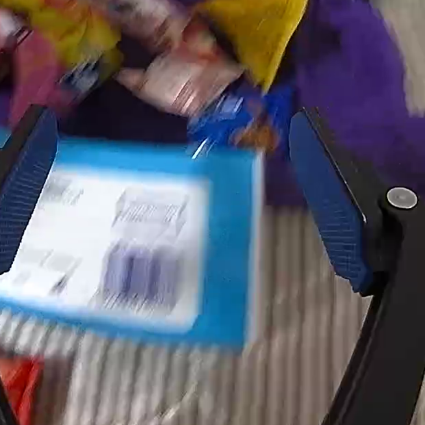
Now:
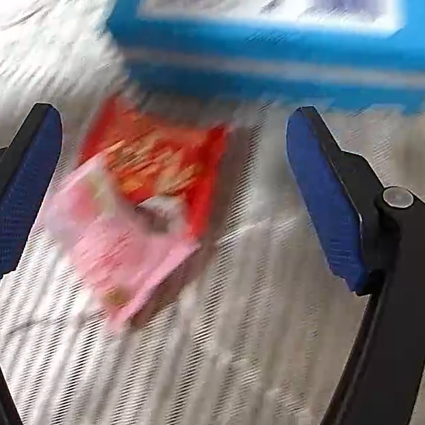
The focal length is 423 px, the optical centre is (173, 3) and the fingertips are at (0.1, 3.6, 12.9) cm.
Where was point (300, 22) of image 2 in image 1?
[89, 309]
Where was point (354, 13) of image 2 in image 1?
[145, 302]
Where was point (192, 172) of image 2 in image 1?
[11, 397]
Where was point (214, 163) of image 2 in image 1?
[30, 390]
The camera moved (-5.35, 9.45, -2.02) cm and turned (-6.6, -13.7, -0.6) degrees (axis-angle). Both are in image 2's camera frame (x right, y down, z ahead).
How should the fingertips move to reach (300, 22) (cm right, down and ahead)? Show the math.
Match in image 1: (89, 309)
Lens distortion: too large to triangulate
Depth by eye ≈ 16.9 cm
Right of the camera = (x - centre x) · depth / focal length = (300 - 173) · 16.9 / 423 = 5.1 cm
Down from the camera = (y - centre y) · depth / focal length = (22 - 3) · 16.9 / 423 = 0.8 cm
Offset = (right, down, depth) - fingertips = (5.1, 0.8, 16.9) - (0.1, 3.6, 12.9) = (5.0, -2.8, 4.0) cm
Between the fingers? no
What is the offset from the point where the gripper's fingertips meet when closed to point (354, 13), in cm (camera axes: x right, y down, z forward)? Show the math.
Match in image 1: (145, 302)
Lens distortion: too large to triangulate
Depth by eye ≈ 16.5 cm
Right of the camera ≈ 7.5 cm
Down from the camera ≈ 0.4 cm
Offset = (right, down, depth) - fingertips = (7.5, 0.4, 16.5) - (0.1, 3.6, 12.9) = (7.4, -3.2, 3.6) cm
Between the fingers? no
